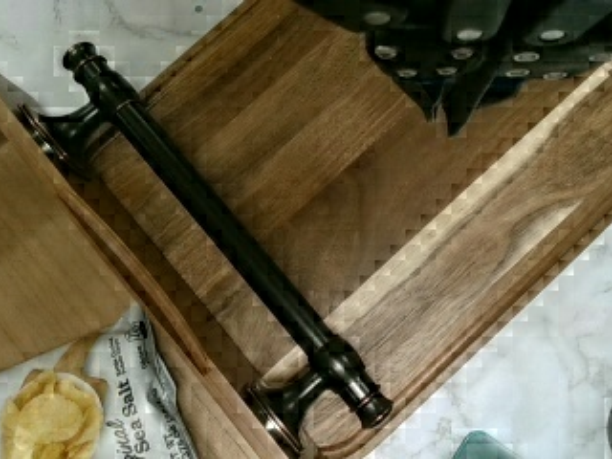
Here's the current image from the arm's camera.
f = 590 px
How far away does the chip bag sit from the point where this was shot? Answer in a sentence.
The range from the camera to the chip bag is 0.371 m.
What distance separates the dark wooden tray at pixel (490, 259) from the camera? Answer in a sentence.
From the viewpoint of this photo, the dark wooden tray at pixel (490, 259) is 0.432 m away.
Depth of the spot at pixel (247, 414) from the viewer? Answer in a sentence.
The image puts the spot at pixel (247, 414) at a depth of 0.326 m.
